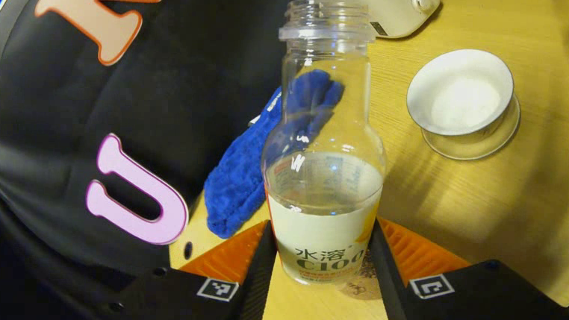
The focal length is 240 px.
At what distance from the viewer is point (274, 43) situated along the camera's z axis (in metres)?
0.440

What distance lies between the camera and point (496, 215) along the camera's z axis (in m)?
0.113

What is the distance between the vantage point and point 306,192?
0.096 metres

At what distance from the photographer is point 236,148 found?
1.421 ft

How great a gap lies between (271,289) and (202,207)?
0.307 m

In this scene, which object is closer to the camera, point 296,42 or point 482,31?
point 296,42

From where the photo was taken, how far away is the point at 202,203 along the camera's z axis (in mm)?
515

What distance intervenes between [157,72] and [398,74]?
42.4 cm

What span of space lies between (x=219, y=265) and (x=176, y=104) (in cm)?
42.9

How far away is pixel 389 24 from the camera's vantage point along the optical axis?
0.814 feet

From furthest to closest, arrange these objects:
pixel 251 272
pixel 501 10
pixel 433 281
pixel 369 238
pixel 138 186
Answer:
pixel 138 186
pixel 501 10
pixel 369 238
pixel 251 272
pixel 433 281

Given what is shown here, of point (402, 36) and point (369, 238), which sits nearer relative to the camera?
point (369, 238)

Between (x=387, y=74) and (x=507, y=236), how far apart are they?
0.846 feet

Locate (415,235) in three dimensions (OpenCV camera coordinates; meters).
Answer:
(0.066, 0.049, 0.108)

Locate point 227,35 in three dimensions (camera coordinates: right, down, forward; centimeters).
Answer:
(-12.5, -27.4, 40.9)

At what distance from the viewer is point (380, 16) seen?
24.0 centimetres

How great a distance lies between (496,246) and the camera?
104 millimetres
